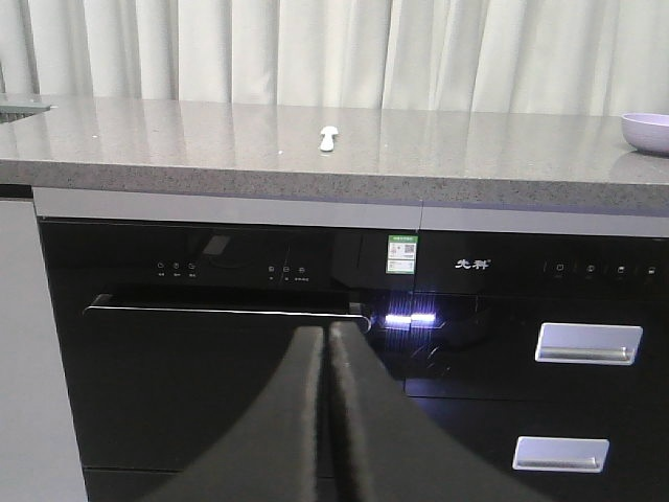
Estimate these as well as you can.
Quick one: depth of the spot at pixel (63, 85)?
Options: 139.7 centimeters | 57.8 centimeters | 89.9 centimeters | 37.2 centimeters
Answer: 139.7 centimeters
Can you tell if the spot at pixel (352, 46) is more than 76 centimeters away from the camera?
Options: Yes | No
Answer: Yes
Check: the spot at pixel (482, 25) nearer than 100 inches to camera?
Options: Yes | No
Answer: Yes
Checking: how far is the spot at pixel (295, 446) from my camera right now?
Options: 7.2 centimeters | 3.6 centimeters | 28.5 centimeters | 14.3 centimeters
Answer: 7.2 centimeters
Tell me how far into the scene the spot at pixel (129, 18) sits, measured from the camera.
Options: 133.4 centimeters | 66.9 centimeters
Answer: 133.4 centimeters
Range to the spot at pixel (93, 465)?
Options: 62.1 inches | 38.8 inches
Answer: 38.8 inches
